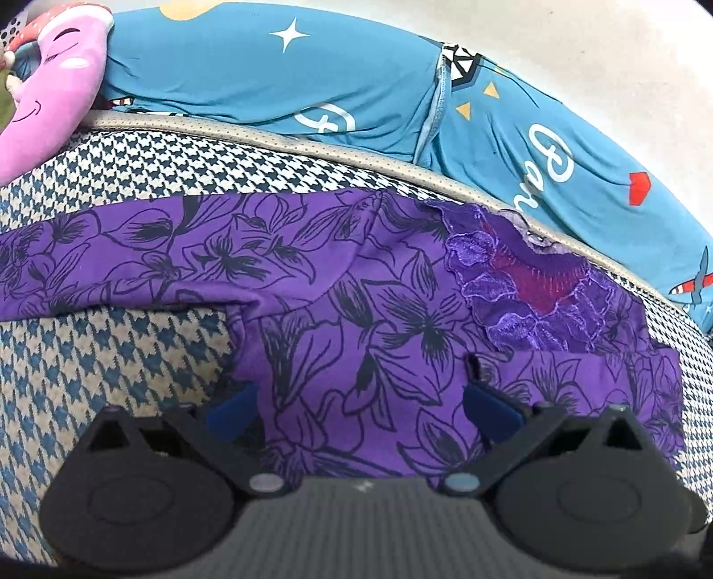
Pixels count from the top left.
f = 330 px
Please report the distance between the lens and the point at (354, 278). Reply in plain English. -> The distance between the lens and the point at (354, 278) is 249 mm.
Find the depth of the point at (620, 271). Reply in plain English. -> The estimated depth of the point at (620, 271) from the camera is 415 mm.
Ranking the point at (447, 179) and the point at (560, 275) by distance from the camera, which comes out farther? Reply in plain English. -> Between the point at (447, 179) and the point at (560, 275), the greater distance from the camera belongs to the point at (447, 179).
